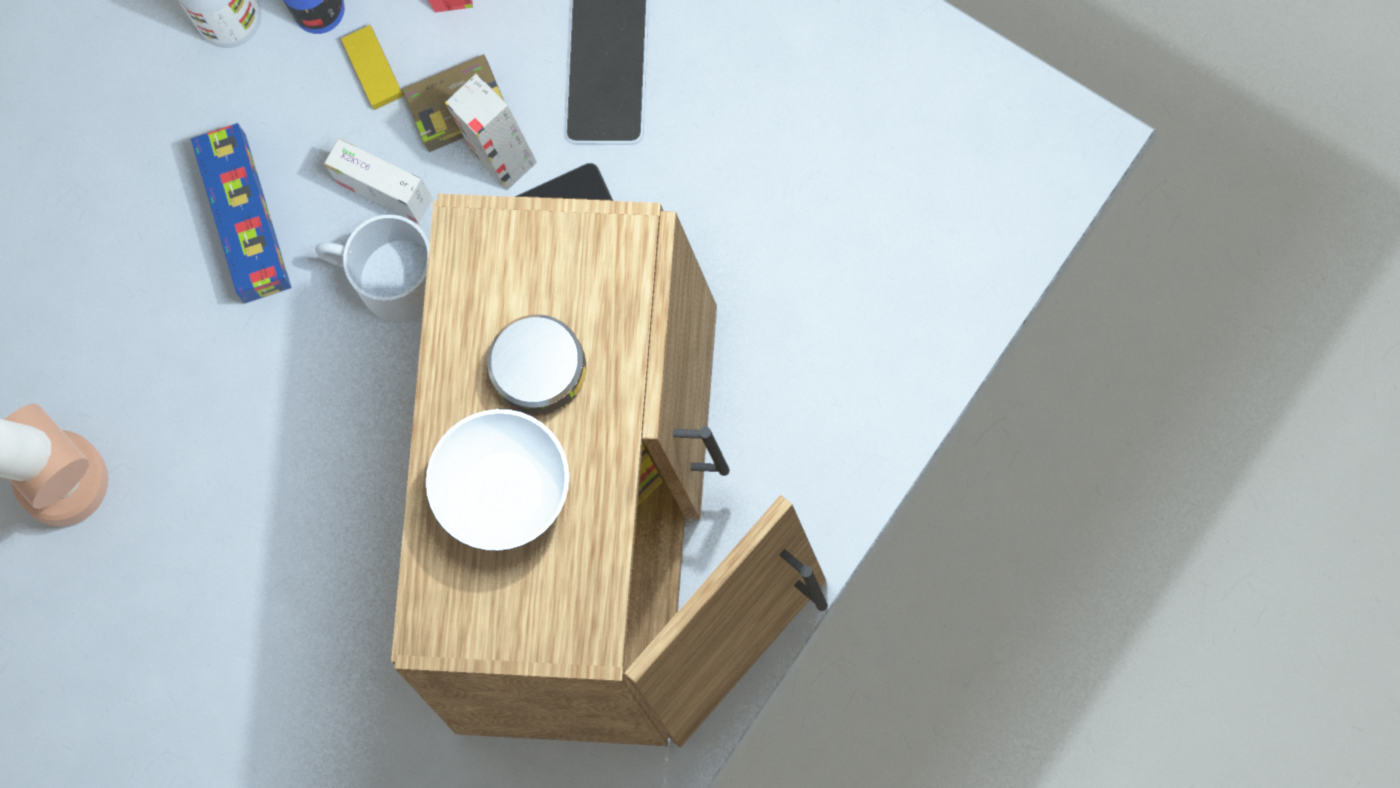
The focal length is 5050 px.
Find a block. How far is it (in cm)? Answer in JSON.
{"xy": [372, 67], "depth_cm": 492.4}
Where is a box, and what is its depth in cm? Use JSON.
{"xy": [378, 180], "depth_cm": 483.8}
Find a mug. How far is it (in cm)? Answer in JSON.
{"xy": [385, 266], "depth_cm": 488.7}
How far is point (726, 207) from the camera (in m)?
4.865
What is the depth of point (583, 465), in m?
4.476
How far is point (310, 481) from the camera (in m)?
4.847
